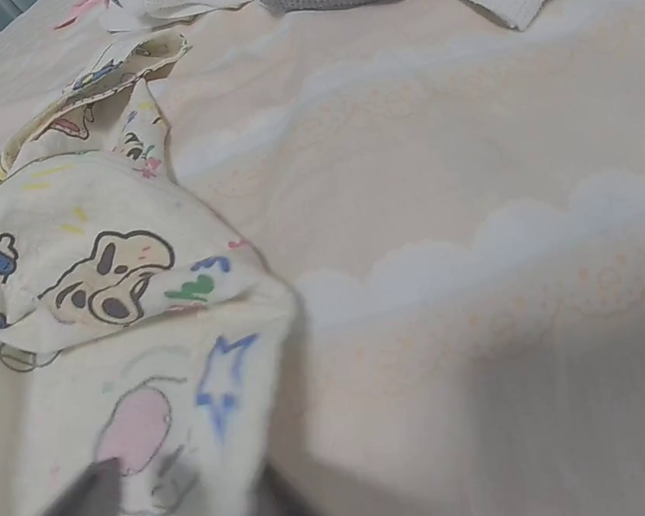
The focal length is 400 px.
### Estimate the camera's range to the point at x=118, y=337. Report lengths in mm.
around 108 mm

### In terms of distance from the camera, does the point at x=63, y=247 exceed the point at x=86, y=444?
yes

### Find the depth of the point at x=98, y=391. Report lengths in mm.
around 103 mm

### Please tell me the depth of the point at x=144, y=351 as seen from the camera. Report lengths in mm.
around 104 mm

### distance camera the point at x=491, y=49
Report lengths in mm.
around 141 mm

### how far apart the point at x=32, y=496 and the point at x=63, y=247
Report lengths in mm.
around 83 mm

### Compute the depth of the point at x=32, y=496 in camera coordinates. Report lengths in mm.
around 88 mm

